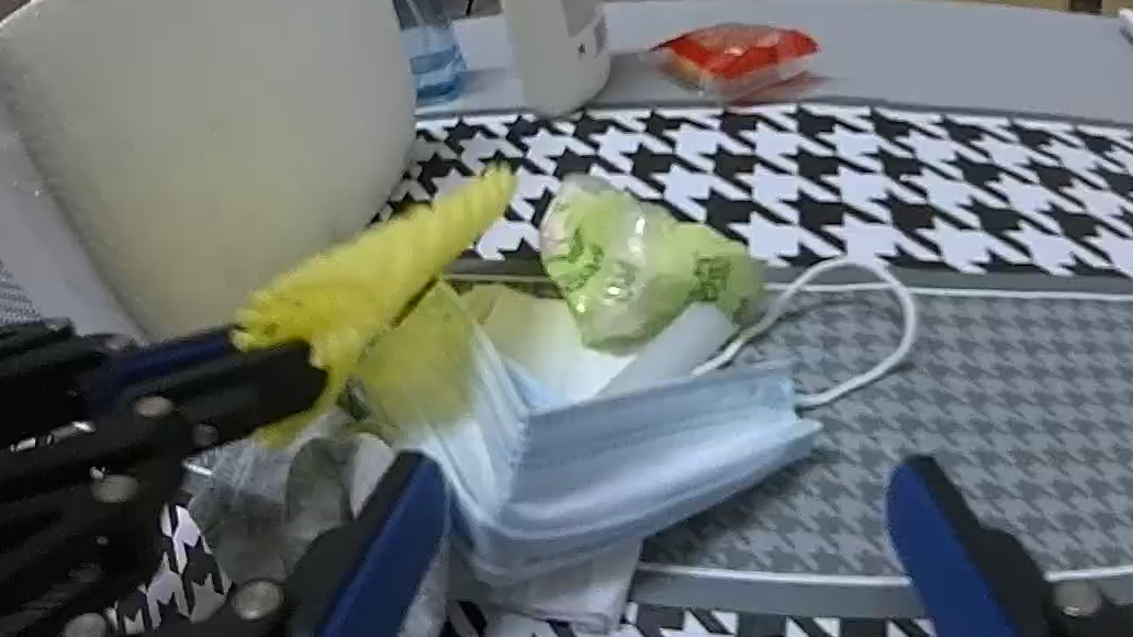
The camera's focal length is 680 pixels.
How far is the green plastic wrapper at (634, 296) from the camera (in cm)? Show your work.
Physical size ~ 4.6 cm
Opposite edges: (610, 353), (671, 214)
Size in the image = sqrt((671 - 610)**2 + (353 - 214)**2) = 152 px
Distance from the camera = focal length * physical size / size in the image = 680 * 4.6 / 152 = 20.6 cm
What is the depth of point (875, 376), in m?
0.193
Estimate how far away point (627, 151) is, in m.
0.304
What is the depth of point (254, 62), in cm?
19.9
